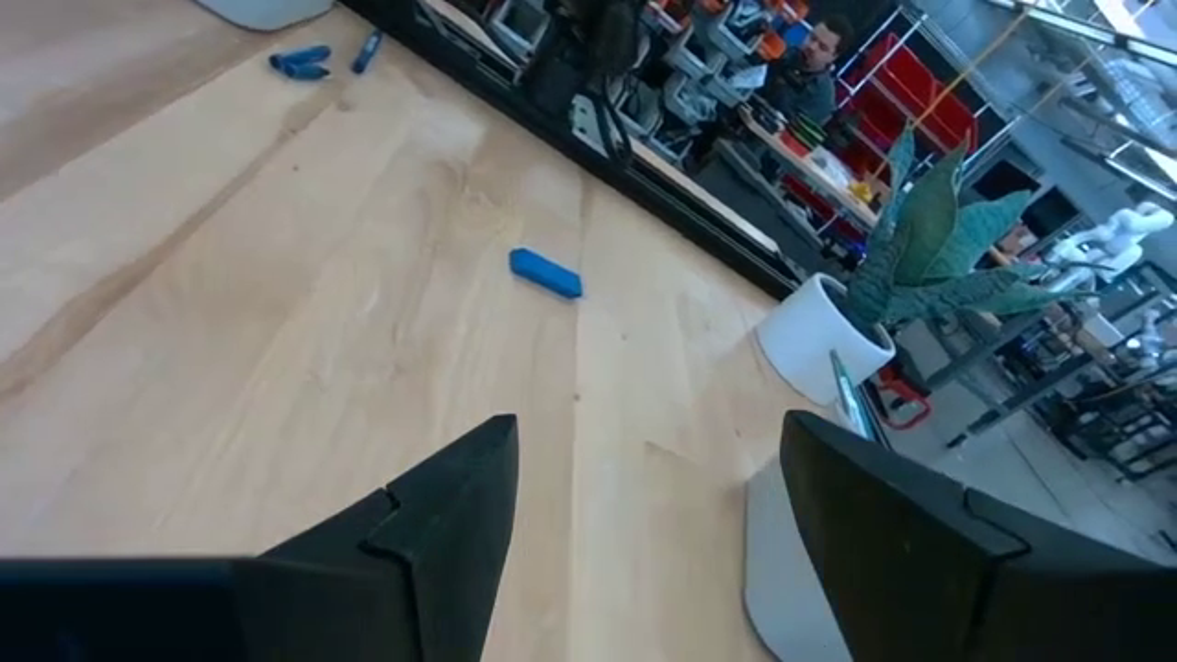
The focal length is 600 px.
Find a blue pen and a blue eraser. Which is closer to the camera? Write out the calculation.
Blue pen: pixel (365, 54), depth ≈ 42.0 cm
Blue eraser: pixel (534, 267), depth ≈ 36.8 cm
Compare the depths: 36.8 < 42.0
Answer: blue eraser
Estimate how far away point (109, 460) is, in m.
0.168
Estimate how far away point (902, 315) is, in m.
0.488
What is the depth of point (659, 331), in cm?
42.8
